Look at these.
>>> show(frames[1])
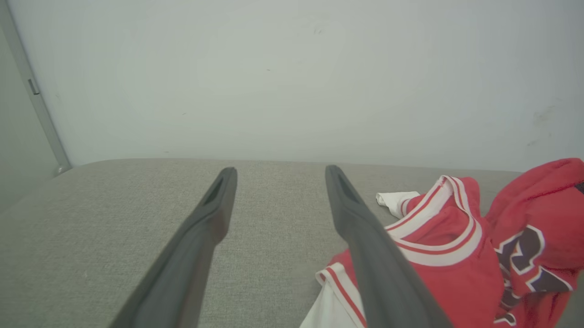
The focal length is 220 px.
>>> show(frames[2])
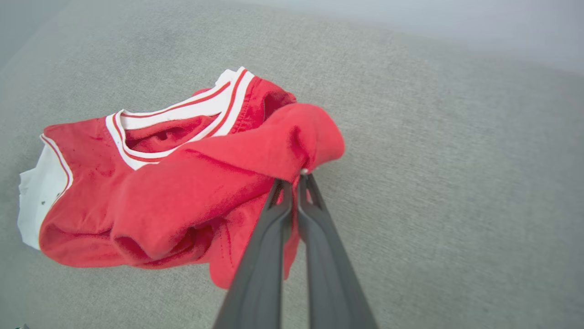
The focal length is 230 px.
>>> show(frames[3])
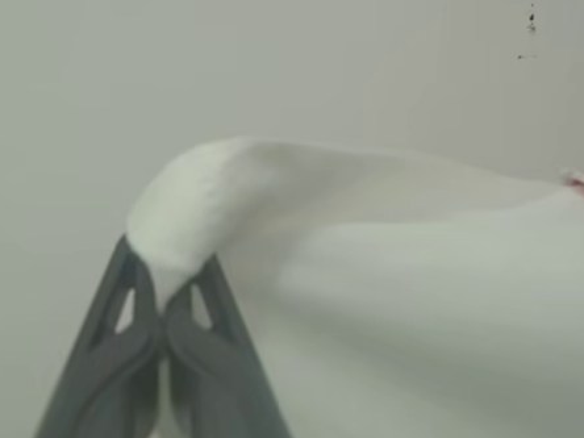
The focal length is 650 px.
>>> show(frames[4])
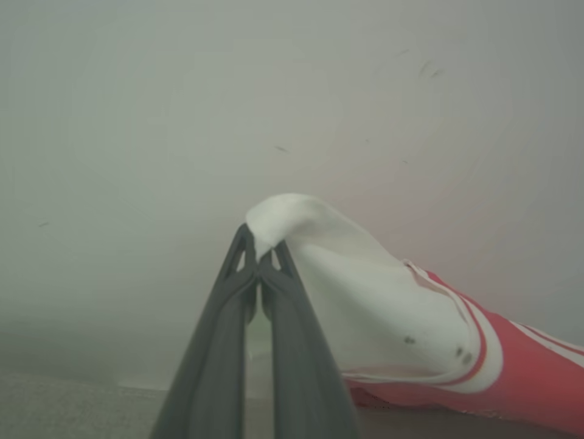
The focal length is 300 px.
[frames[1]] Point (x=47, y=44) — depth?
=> The depth is 0.466 m.
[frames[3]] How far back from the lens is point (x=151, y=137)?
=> Maybe 0.325 m.
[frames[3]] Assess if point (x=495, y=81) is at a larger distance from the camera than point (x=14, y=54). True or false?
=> True.
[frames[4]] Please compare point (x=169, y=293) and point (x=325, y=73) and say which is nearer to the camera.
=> Point (x=325, y=73) sits closer.
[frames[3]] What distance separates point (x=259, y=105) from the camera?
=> Point (x=259, y=105) sits about 0.336 m away.
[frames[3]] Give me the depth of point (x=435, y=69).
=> It's roughly 0.355 m from the lens.
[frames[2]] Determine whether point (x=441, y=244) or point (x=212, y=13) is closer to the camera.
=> That would be point (x=441, y=244).
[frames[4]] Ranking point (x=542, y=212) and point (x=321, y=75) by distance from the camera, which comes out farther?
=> Point (x=542, y=212) is further away.
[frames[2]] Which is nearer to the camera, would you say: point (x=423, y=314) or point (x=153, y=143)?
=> Point (x=423, y=314) is closest.
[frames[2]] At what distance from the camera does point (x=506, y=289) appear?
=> About 0.158 m.
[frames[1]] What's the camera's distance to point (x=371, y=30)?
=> Maybe 0.506 m.
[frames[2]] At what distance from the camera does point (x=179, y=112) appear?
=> Roughly 0.192 m from the viewpoint.
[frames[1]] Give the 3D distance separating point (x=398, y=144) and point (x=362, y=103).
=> It comes to 0.174 m.
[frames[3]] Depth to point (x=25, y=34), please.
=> It's about 0.309 m away.
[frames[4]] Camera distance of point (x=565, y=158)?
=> I'd say 0.308 m.
